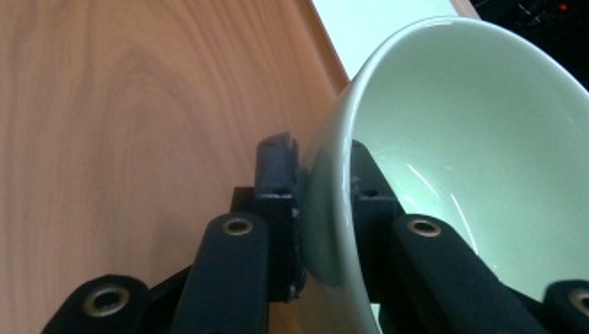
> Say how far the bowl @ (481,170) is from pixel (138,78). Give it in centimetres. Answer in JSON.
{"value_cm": 17.1}
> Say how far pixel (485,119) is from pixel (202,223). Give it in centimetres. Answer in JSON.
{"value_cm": 13.2}
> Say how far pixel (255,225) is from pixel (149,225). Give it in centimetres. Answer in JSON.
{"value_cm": 11.6}
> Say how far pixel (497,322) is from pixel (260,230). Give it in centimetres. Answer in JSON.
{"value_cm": 3.8}
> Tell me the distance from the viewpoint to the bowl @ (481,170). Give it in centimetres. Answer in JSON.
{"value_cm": 16.6}
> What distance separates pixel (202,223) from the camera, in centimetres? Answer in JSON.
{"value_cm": 18.4}
